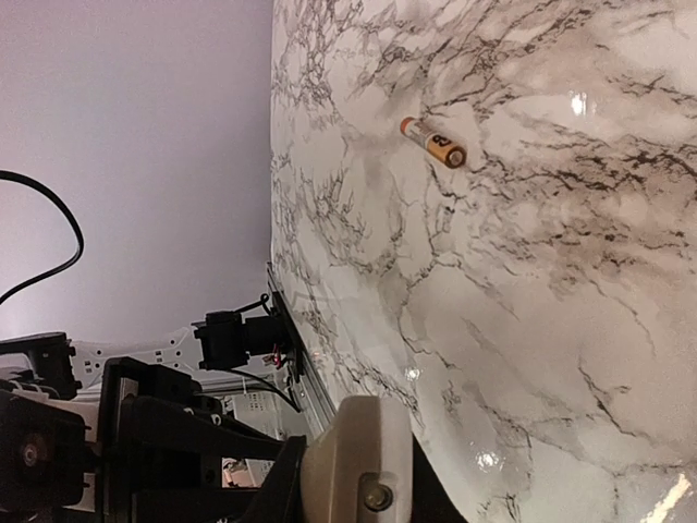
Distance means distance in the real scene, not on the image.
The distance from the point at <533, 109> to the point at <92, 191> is 74.1 centimeters.
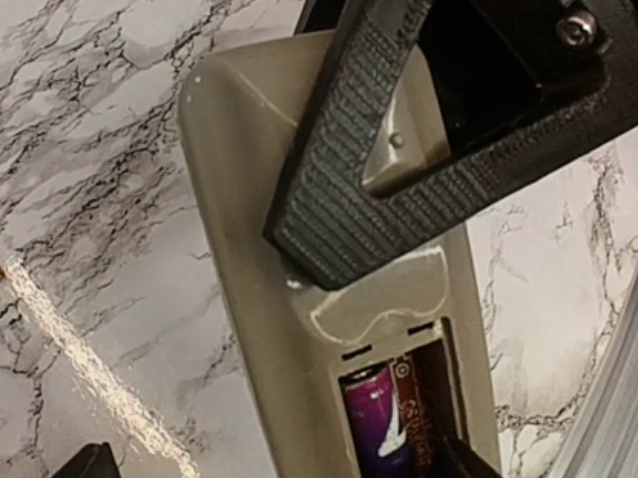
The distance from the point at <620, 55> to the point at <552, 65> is 1.3 centimeters.
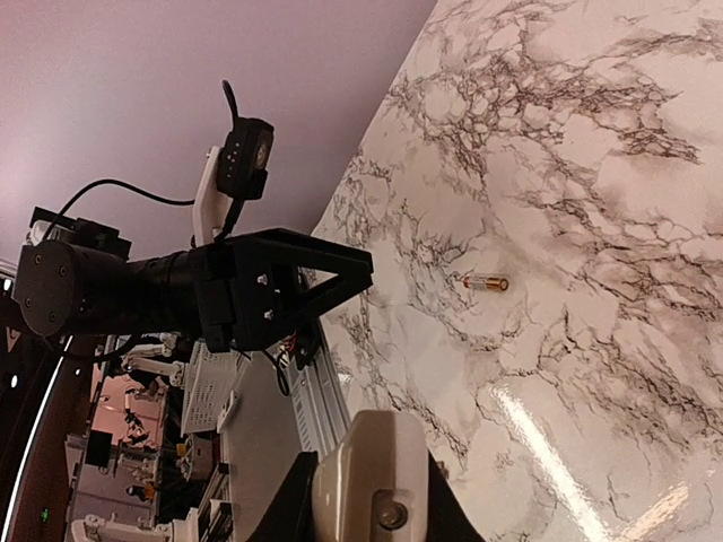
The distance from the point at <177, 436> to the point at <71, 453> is 106.7 centimeters.
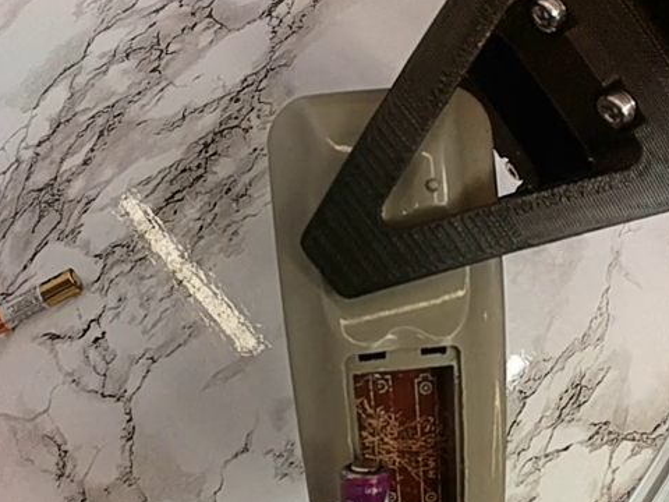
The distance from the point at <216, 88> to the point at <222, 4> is 5.5 centimeters.
